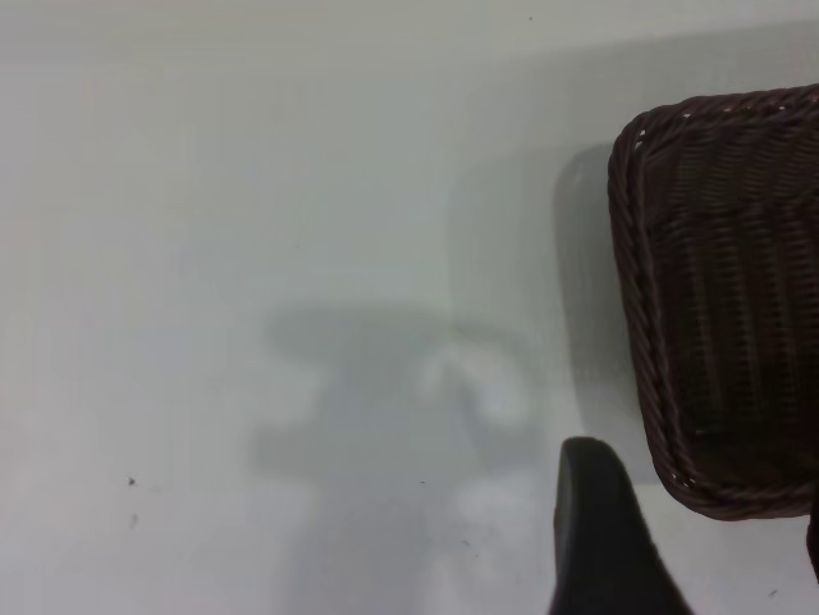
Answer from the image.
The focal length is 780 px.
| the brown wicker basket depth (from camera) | 45.7 centimeters. |
